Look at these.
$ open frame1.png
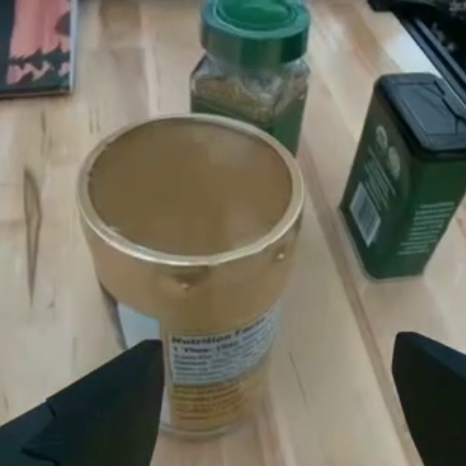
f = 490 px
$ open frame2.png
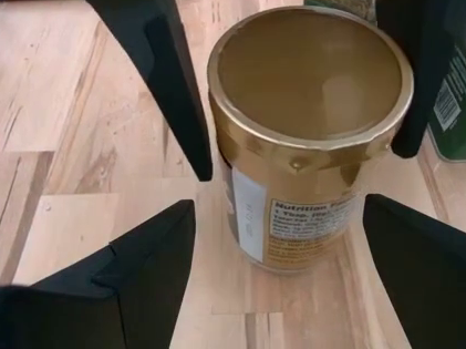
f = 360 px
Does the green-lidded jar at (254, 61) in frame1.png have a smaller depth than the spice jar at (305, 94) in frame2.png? No.
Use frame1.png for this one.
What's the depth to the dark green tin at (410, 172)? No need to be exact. Approximately 8 inches.
